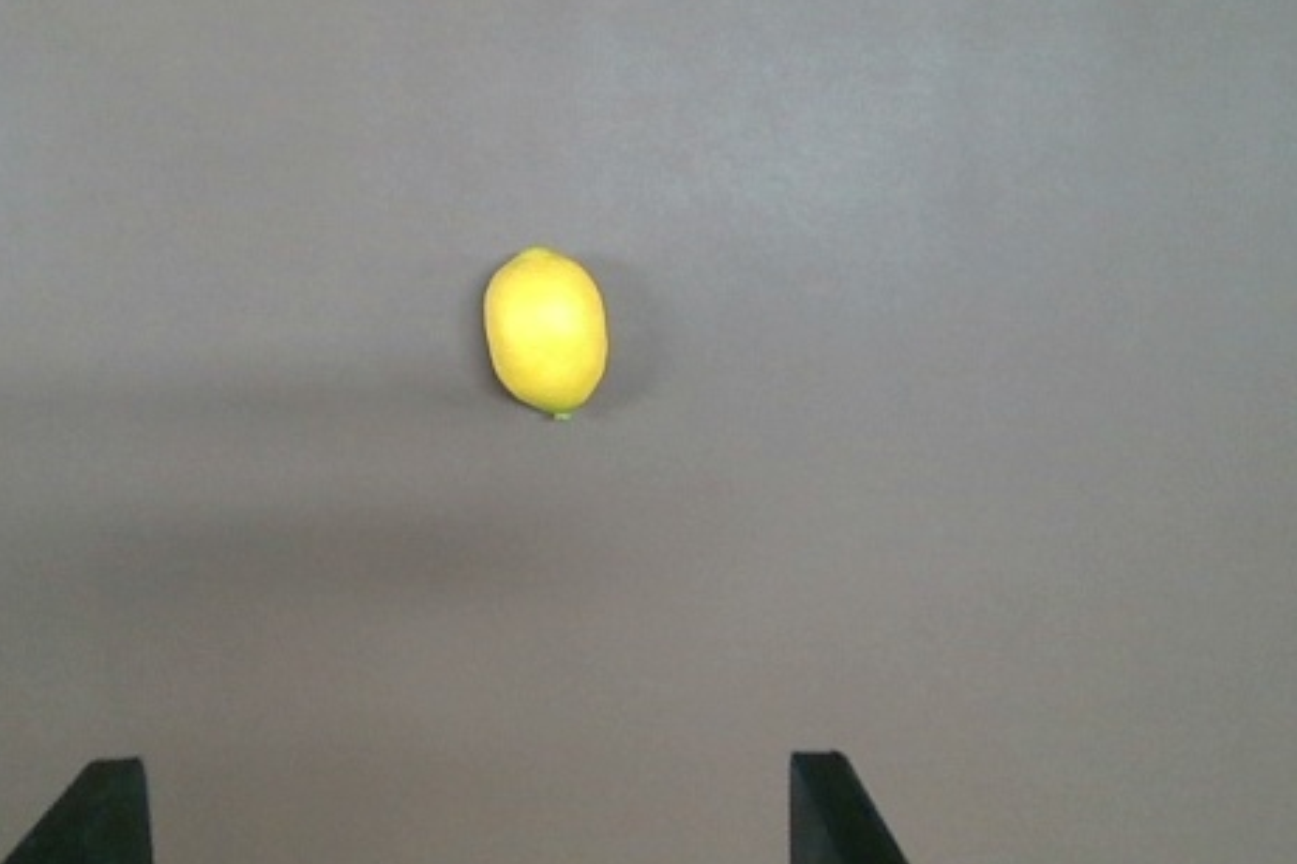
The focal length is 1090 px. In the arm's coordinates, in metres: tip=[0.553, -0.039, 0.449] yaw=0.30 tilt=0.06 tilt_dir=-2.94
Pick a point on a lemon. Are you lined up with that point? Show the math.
Lemon: at (541, 310)
Where the gripper would land: (564, 402)
Error right in the image ≈ -0.011 m
Error up in the image ≈ 0.048 m
Image right, in the arm's axes = (cos(yaw), sin(yaw)) = (cos(0.30), sin(0.30)) = (0.955, 0.296)
Image up, in the arm's axes = (-sin(yaw), cos(yaw)) = (-0.296, 0.955)
Move = error right × image right + error up × image up = -0.011 × (0.955, 0.296) + 0.048 × (-0.296, 0.955) = (-0.025, 0.043) m
Target = tip + move = (0.553, -0.039) + (-0.025, 0.043) = (0.528, 0.004) m
Length of the move = √((-0.025)² + 0.043²) = 0.050 m
Lined up (within 0.02 m)? 0.050 ≥ 0.02, so no
